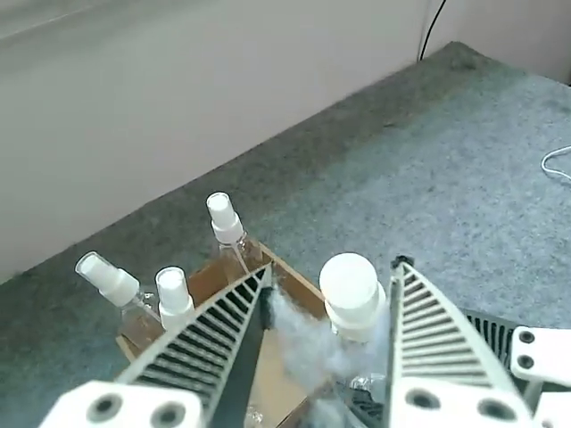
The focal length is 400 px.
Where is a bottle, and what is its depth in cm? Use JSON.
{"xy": [175, 305], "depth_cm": 25.7}
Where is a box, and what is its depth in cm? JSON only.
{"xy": [280, 399], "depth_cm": 33.4}
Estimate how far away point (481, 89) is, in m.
0.591
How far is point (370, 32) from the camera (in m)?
0.578
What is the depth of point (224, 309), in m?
0.108
